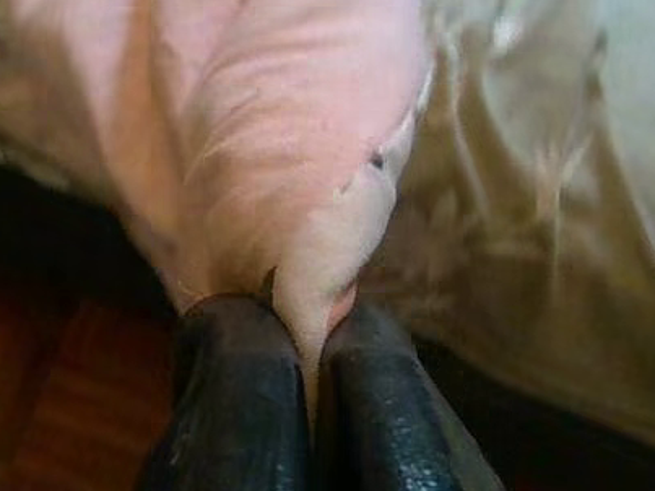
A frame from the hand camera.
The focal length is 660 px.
Operator: What is the distance between the camera and the point at (543, 85)?
Robot: 44.9 centimetres
Operator: What is the depth value of the point at (494, 324)?
Robot: 51.1 centimetres
Operator: How far away does the point at (654, 296) sit from the point where this was shot?
Robot: 48.0 centimetres
Operator: Range to the point at (618, 78)?
Robot: 49.5 centimetres
